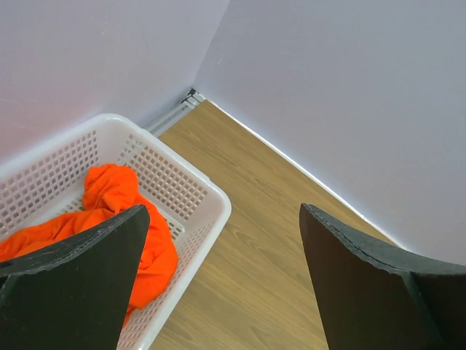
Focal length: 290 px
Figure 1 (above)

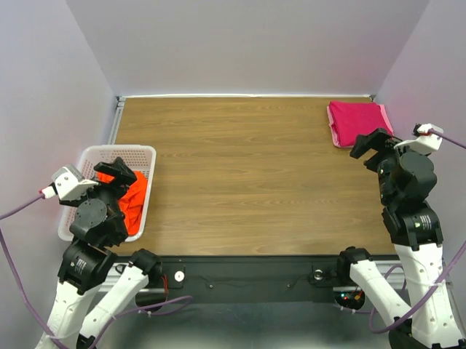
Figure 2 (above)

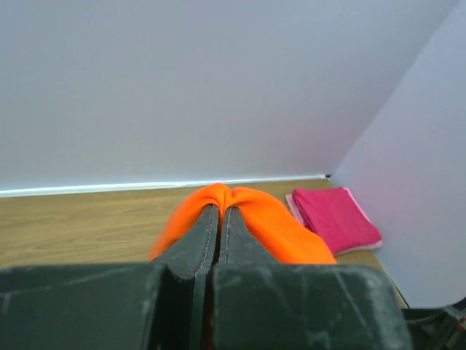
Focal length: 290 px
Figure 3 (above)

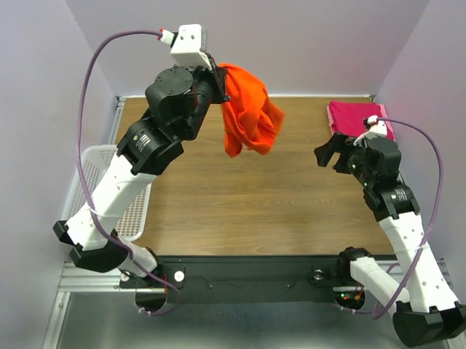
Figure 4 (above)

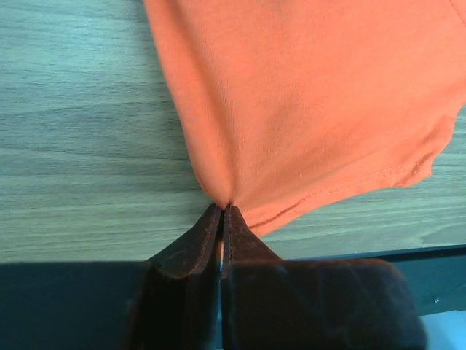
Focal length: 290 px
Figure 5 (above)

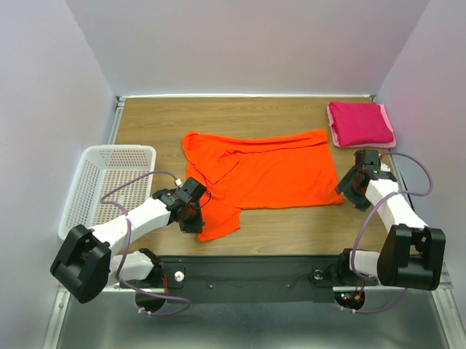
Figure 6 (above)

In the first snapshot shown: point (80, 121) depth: 0.428 m
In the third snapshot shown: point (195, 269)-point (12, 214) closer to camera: point (195, 269)
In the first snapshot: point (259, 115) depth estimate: 0.783 m
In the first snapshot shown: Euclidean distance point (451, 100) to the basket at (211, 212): 0.550 m
